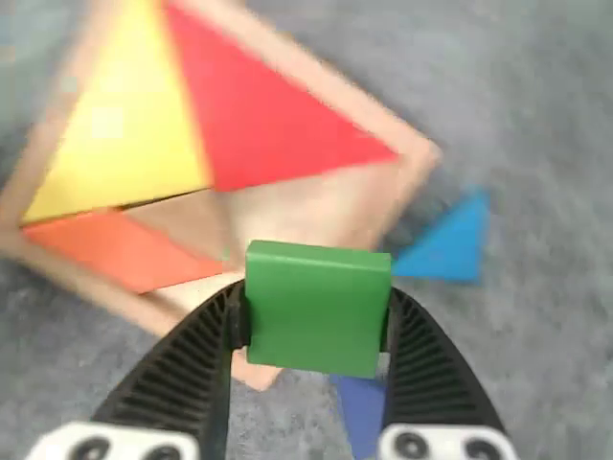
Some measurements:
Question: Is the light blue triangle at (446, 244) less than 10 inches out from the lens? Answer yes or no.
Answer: Yes.

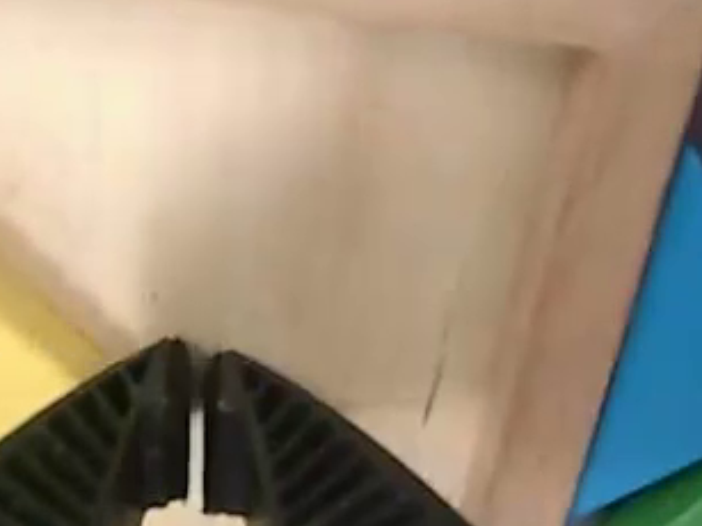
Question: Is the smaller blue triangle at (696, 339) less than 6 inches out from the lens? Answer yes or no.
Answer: Yes.

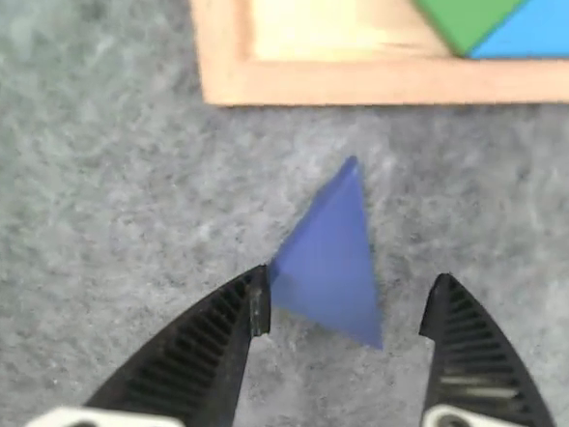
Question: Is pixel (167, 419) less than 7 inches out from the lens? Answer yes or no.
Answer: Yes.

